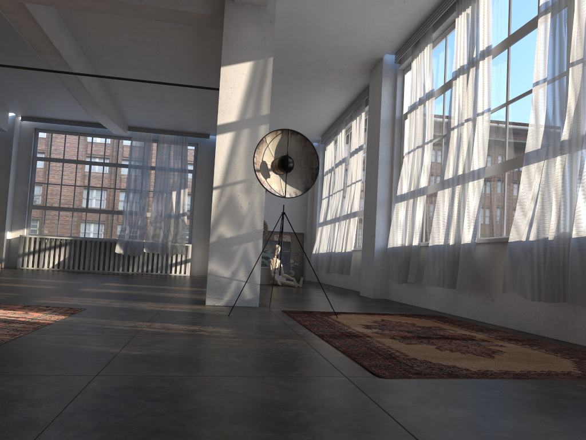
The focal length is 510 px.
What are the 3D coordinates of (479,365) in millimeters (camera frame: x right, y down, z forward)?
(918, 746, 2823)

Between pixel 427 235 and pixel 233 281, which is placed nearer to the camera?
pixel 233 281

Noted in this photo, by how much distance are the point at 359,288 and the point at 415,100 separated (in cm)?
408

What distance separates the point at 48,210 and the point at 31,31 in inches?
300

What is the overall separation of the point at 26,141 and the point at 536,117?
1330 cm

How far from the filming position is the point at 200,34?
25.8 ft

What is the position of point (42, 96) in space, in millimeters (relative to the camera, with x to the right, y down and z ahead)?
(-6168, -3047, 11489)

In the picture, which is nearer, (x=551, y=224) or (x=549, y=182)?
(x=551, y=224)

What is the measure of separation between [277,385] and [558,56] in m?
3.79

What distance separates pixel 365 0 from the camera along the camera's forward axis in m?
6.62

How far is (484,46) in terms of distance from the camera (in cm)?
560

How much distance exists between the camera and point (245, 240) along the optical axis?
18.8 feet

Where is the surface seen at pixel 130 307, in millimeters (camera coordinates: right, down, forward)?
(-1784, 743, 4906)

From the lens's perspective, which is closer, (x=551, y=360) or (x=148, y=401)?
(x=148, y=401)

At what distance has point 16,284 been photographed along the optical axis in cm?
727

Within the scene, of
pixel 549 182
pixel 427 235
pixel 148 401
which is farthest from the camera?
pixel 427 235

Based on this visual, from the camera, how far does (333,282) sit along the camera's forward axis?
1224 cm

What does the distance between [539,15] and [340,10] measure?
3.02m

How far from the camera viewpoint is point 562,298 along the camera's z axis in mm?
3882

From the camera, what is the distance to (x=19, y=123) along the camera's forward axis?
44.1ft

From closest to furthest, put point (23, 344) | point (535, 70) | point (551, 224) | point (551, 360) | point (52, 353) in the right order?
point (52, 353) → point (23, 344) → point (551, 360) → point (551, 224) → point (535, 70)

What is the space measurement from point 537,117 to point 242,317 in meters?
3.19

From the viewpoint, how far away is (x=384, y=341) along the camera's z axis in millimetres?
3541
